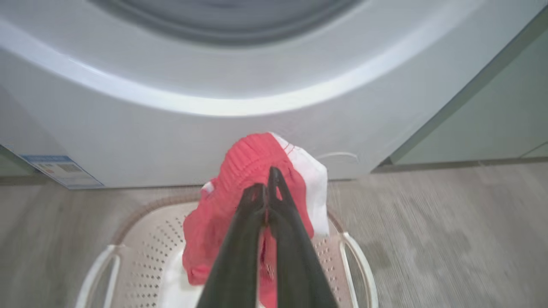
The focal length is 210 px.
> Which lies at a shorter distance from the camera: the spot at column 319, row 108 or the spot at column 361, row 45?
spot at column 361, row 45
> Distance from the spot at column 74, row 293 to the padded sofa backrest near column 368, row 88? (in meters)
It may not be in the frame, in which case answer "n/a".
n/a
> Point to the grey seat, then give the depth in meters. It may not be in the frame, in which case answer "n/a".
n/a
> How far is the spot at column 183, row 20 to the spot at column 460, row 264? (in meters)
0.651
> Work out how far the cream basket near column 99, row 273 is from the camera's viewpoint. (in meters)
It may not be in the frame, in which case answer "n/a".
0.212
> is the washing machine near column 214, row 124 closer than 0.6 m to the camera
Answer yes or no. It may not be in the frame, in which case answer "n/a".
yes
